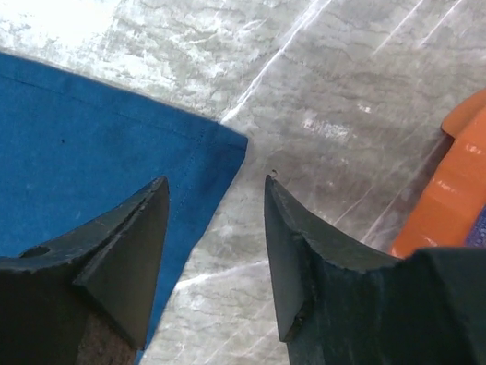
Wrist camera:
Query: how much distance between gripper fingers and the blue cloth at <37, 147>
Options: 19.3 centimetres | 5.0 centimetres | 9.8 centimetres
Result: 9.8 centimetres
